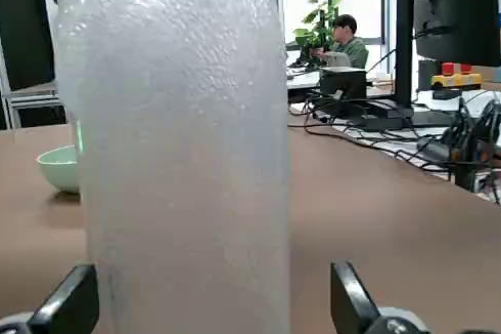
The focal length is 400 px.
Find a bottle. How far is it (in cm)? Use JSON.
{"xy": [171, 59], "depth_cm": 12.6}
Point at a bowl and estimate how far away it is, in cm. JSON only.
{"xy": [61, 172], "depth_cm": 56.0}
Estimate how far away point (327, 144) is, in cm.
78.5
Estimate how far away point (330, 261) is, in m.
0.367
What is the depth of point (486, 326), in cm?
27.1
